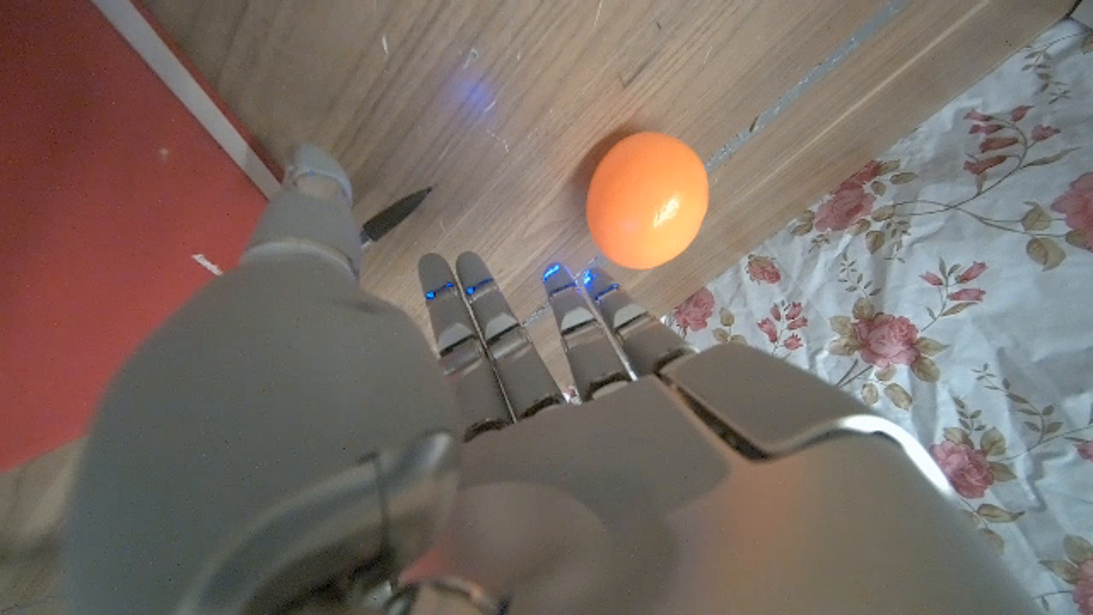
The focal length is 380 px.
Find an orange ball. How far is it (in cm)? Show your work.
Pixel: (648, 202)
Opposite edges: (588, 200), (707, 200)
Apparent span = 707 - 588 = 119 px
Physical span ≈ 6.9 cm
Depth = focal length × physical span / apparent span = 380 × 6.9 / 119 = 22.0 cm
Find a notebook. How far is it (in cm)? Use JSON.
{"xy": [105, 222], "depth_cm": 11.8}
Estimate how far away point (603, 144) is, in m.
0.242
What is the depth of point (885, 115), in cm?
39.2
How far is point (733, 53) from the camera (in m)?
0.233
